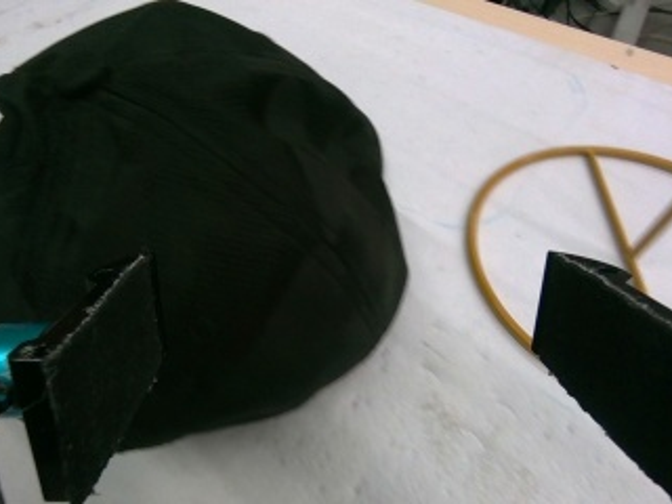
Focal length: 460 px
the spot at (x=53, y=124) distance from lens ... 12.1cm
point-to-point distance the spot at (x=110, y=223)–the spot at (x=213, y=68) ... 5.7cm
the spot at (x=148, y=479) camera range ... 17.4cm
distant one of the spot at (x=213, y=68), the spot at (x=494, y=156) ... the spot at (x=494, y=156)
the spot at (x=148, y=479) distance from the spot at (x=53, y=124) ... 13.6cm
distance from the spot at (x=177, y=366) to the spot at (x=494, y=156) ... 23.3cm
